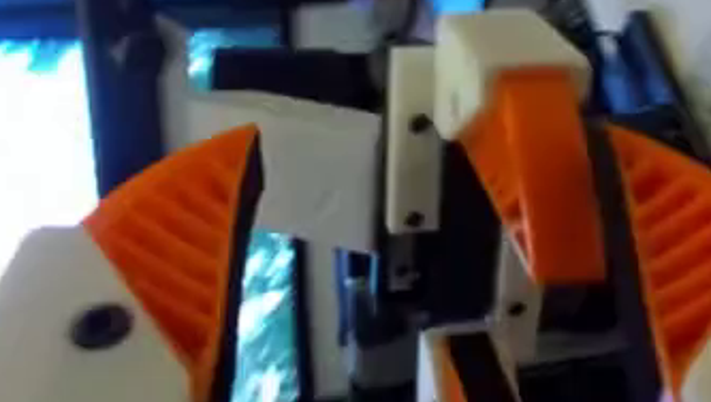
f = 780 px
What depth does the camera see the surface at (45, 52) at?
approx. 3.154 m
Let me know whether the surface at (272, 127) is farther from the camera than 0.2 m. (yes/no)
yes
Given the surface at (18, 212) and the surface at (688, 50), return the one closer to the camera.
the surface at (688, 50)
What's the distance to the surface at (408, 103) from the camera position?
approx. 0.271 m
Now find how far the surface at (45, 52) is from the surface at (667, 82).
approx. 3.091 m
